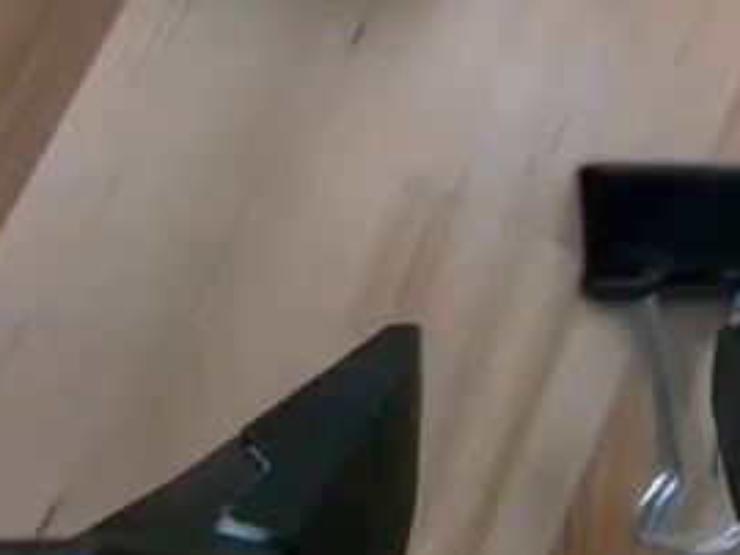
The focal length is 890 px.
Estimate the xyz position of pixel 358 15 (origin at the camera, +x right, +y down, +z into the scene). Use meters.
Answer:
(-0.001, -0.039, 0.131)

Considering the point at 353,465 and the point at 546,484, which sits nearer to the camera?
the point at 353,465

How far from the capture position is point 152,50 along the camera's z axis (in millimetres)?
132

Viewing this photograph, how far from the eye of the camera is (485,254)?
127 millimetres

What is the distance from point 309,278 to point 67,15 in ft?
0.169

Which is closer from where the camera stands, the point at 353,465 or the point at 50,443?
the point at 353,465

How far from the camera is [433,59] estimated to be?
130 millimetres

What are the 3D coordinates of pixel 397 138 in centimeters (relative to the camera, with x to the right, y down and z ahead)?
(0.4, -2.0, 12.9)

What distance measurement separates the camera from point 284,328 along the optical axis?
12.8cm

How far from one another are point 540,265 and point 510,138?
0.019 metres

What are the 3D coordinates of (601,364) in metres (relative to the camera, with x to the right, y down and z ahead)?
(0.033, 0.012, 0.125)

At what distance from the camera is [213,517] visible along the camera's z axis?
6.5cm

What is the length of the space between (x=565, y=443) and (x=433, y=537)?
0.022 m

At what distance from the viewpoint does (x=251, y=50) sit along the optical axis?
131 mm

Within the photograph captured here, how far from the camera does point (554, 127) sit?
12.8 cm

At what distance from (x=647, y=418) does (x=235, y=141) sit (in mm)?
71

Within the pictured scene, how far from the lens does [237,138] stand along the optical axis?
13.0 centimetres

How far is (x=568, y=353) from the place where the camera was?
125 millimetres

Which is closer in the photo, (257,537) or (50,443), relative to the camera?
(257,537)

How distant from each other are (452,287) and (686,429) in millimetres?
39

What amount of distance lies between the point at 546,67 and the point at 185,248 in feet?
0.190
